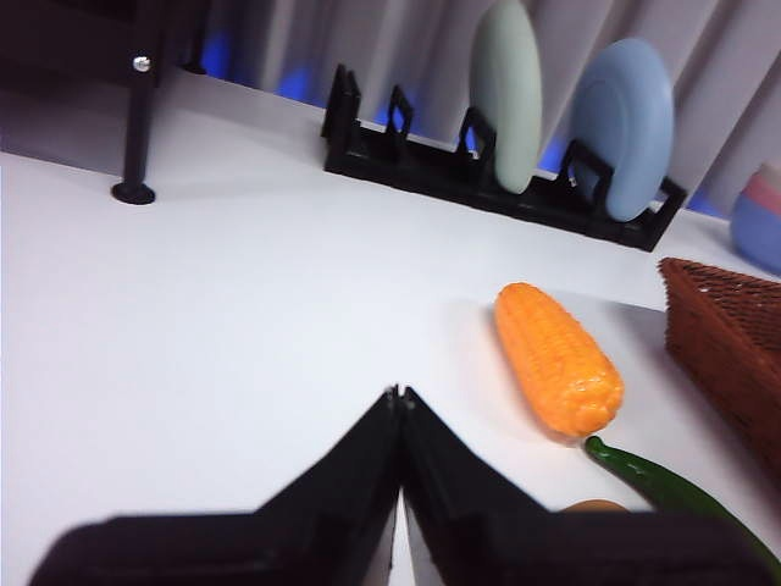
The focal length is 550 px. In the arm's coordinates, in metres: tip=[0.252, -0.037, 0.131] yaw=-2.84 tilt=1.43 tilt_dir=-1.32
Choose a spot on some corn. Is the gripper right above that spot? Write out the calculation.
Corn: at (557, 358)
Where the gripper would land: below the image
Gap right in the image ≈ 0.114 m
Gap up in the image ≈ 0.153 m
Image right, in the arm's axes = (cos(yaw), sin(yaw)) = (cos(-2.84), sin(-2.84)) = (-0.955, -0.297)
Image up, in the arm's axes = (-sin(yaw), cos(yaw)) = (0.297, -0.955)
Move = gap right * image right + gap up * image up = 0.114 * (-0.955, -0.297) + 0.153 * (0.297, -0.955) = (-0.063, -0.180) m
Target = tip + move = (0.252, -0.037) + (-0.063, -0.180) = (0.189, -0.217) m
Distance to move = sqrt((-0.063)^2 + (-0.180)^2) = 0.191 m
Lined up (within 0.02 m)? 0.191 >= 0.02, so no
